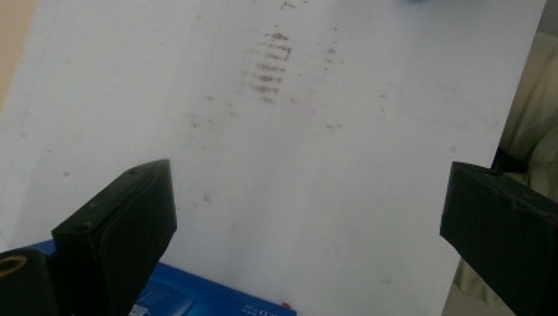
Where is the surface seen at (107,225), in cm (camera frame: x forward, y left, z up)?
(6.2, 3.4, -1.3)

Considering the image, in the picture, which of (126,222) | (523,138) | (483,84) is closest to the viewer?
(126,222)

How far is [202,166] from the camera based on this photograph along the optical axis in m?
0.327

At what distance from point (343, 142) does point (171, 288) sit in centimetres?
21.1

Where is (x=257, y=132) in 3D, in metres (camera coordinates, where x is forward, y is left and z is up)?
(0.324, 0.022, 0.026)

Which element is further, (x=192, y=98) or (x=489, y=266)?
(x=192, y=98)

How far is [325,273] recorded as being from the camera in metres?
0.319

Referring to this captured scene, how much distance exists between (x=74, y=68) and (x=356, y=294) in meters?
0.375

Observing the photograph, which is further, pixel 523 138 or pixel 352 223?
pixel 523 138

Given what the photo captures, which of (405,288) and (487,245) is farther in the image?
(405,288)

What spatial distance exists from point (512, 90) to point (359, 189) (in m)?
0.177

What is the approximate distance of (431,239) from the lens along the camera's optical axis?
31.4cm

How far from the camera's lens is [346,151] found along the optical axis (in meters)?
0.319

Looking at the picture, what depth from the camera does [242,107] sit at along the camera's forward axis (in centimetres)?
32.5

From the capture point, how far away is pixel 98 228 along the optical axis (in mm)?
60

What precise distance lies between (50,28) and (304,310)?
39.9 centimetres

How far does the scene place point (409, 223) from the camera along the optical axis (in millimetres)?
315

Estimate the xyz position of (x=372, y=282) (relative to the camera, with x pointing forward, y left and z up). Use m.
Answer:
(0.316, -0.092, -0.123)

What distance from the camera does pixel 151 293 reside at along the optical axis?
272mm

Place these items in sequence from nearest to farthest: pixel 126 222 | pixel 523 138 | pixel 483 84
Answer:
pixel 126 222, pixel 483 84, pixel 523 138

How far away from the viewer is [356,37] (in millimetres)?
319

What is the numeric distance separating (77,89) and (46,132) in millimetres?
57

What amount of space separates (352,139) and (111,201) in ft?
0.896
